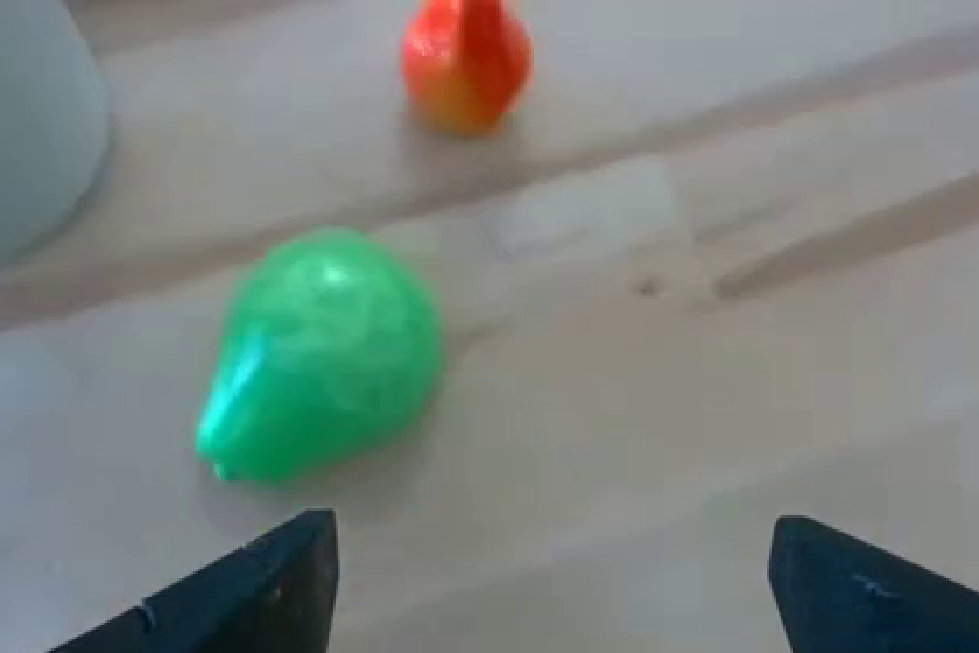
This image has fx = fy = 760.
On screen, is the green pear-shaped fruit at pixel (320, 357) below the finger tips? No.
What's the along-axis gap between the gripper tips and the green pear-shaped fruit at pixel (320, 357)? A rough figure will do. Around 6cm forward.
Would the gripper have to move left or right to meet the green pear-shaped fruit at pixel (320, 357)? The green pear-shaped fruit at pixel (320, 357)? left.
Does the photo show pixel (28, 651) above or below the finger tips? Pixel (28, 651) appears below the finger tips in the photo.
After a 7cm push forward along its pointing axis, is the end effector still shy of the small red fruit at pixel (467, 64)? yes
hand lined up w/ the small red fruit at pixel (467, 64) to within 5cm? no
